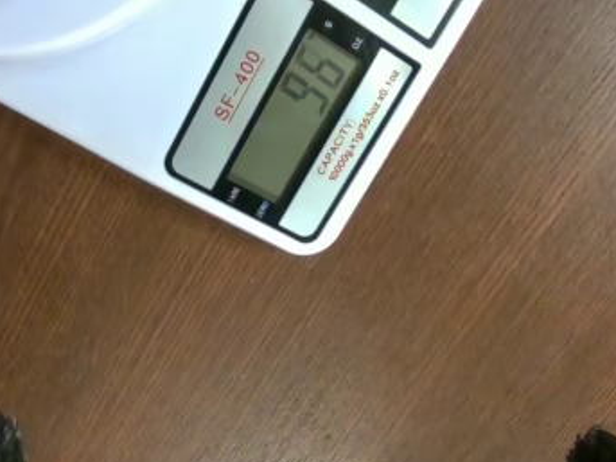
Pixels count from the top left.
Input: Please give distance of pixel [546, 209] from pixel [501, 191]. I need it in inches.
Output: About 0.7 inches, straight-line.
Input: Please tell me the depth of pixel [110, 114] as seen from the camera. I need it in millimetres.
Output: Roughly 175 millimetres from the viewpoint.
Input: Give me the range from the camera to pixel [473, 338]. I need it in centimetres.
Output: Roughly 22.7 centimetres.
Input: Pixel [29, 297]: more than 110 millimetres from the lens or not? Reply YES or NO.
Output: YES
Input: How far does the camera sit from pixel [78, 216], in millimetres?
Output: Estimated at 207 millimetres.
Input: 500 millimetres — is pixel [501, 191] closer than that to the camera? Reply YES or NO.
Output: YES
